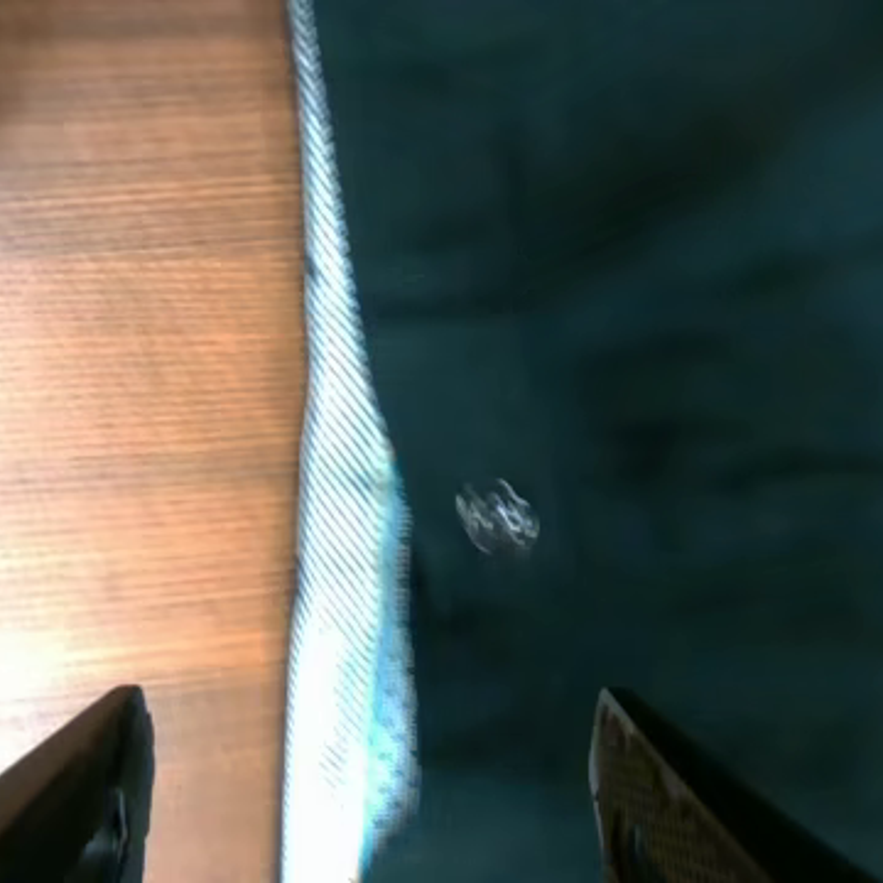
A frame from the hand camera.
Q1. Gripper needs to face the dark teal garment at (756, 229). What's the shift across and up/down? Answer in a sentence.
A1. Go 9.2 centimetres right and 3.5 centimetres up.

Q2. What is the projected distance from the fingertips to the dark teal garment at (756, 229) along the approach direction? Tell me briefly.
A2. 12.5 centimetres.

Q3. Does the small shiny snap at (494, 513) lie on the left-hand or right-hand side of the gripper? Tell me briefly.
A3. From what I can see, right.

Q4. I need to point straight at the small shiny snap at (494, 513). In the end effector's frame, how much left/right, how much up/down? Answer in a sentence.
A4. Move 2.9 centimetres right and 2.8 centimetres down.

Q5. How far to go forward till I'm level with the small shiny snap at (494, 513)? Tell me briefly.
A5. 9.5 centimetres more.

